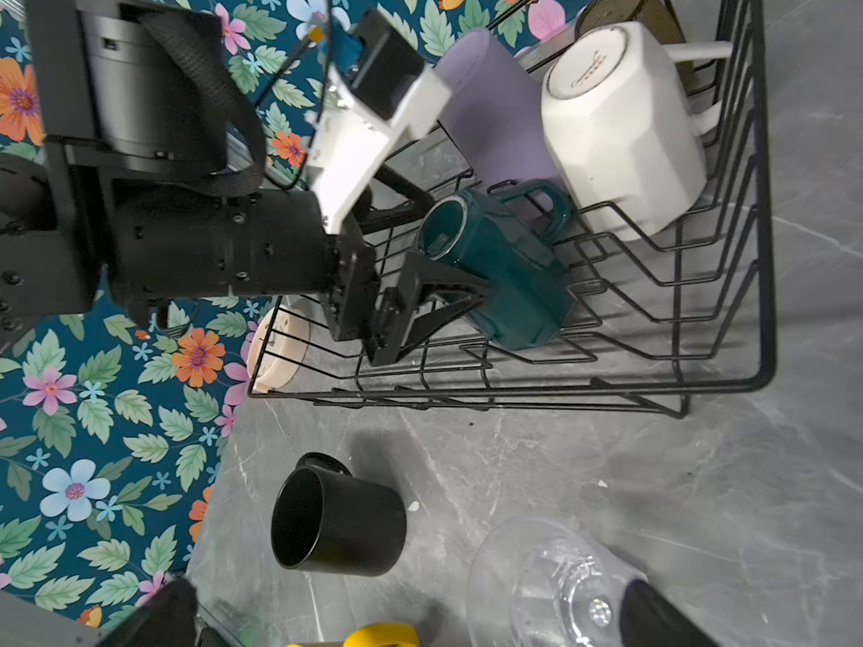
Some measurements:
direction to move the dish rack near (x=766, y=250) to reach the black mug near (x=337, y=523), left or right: left
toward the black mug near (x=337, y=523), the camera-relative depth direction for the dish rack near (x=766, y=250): farther
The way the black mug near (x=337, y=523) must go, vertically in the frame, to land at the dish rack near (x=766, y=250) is up.
